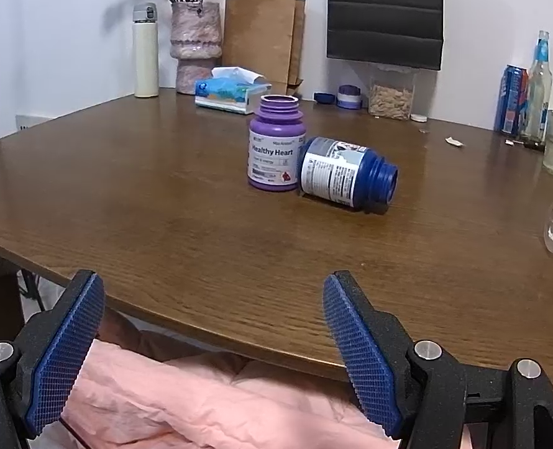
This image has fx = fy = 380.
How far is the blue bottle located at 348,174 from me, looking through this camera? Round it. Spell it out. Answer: Fifteen inches
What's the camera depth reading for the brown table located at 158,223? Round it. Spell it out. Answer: Fourteen inches
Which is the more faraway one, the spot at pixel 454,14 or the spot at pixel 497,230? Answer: The spot at pixel 454,14
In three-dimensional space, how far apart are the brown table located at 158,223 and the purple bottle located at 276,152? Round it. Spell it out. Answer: Six inches
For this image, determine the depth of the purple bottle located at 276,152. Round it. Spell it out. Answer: Sixteen inches
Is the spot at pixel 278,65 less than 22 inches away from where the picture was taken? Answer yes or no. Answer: No
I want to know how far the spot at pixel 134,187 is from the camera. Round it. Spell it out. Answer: Sixteen inches
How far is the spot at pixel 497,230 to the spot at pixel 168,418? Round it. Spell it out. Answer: Fifteen inches
